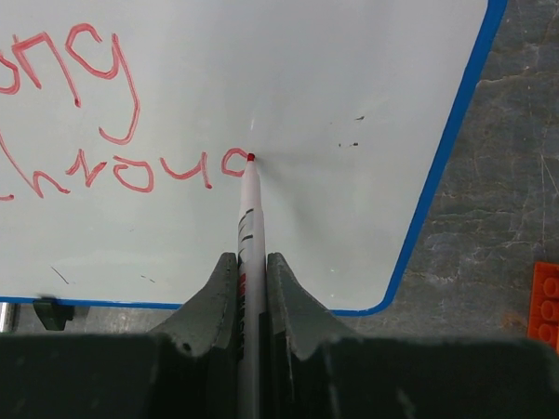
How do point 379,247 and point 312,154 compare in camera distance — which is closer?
point 312,154

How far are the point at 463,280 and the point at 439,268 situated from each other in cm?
1.9

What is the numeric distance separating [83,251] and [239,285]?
5.97 inches

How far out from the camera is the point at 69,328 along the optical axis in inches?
11.59

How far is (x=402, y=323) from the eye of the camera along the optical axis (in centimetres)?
29.3

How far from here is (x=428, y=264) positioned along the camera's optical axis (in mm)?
294

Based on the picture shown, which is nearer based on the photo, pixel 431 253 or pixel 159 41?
pixel 159 41

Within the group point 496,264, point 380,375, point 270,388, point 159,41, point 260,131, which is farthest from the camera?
point 496,264

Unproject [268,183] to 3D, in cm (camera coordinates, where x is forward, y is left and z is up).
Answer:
(19.2, 0.6, 1.2)

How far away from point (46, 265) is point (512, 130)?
0.329 m

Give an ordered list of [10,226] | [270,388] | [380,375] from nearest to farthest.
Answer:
[380,375], [270,388], [10,226]

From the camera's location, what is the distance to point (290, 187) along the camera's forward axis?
0.636 feet

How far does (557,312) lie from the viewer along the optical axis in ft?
0.876

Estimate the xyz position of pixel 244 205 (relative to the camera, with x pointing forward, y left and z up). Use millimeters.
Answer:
(159, 14, 1)

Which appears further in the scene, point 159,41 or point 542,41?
point 542,41

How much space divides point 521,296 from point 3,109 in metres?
0.335

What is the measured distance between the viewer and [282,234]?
0.217 m

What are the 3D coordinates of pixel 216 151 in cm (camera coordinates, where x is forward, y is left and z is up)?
(18.0, 2.9, 2.6)

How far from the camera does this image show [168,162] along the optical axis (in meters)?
0.185

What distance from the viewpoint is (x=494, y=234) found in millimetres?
294

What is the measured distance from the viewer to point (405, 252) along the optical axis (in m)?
0.224

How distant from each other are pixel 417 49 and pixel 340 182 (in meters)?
0.066

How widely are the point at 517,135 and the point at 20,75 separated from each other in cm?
30.8
